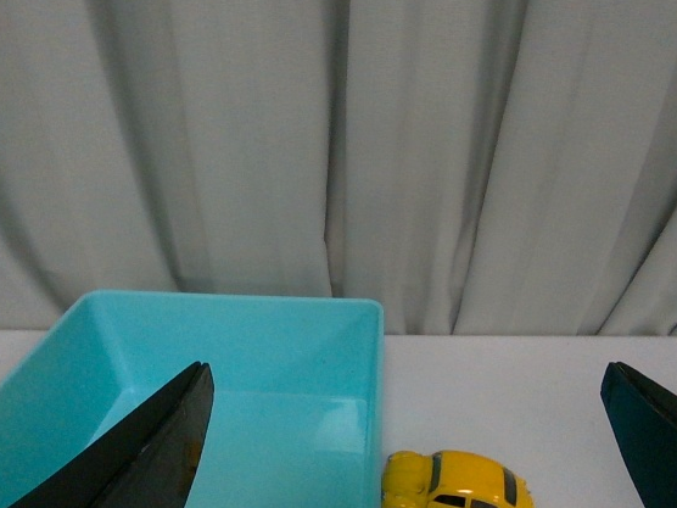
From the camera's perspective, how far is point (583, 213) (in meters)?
0.402

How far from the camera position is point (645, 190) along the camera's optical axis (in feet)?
1.333

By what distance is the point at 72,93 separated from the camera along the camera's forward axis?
0.363 meters

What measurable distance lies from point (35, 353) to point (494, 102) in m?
0.381

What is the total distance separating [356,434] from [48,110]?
1.138 ft

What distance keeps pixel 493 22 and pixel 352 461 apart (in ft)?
1.111

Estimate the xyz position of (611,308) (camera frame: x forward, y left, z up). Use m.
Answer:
(0.485, -0.281, -0.056)

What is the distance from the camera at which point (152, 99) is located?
0.384m

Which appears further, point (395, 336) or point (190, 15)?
point (395, 336)

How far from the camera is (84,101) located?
0.366 metres

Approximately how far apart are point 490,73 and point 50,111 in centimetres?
33.0

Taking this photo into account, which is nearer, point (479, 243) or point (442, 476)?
point (442, 476)

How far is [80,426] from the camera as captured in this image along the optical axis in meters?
0.385

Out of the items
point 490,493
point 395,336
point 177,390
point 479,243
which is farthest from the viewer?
point 395,336

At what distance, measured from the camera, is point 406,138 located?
0.372m

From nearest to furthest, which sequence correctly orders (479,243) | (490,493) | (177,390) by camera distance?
(177,390) → (490,493) → (479,243)

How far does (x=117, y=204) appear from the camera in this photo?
0.415 m

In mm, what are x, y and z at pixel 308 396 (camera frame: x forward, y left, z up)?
(429, 26, -126)

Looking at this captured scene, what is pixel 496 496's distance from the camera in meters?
0.297

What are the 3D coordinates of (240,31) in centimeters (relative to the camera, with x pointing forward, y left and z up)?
(32.8, 6.5, 14.8)

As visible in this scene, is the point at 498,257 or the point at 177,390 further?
the point at 498,257

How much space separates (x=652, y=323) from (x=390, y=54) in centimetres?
39.1

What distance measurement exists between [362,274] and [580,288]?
0.689 ft
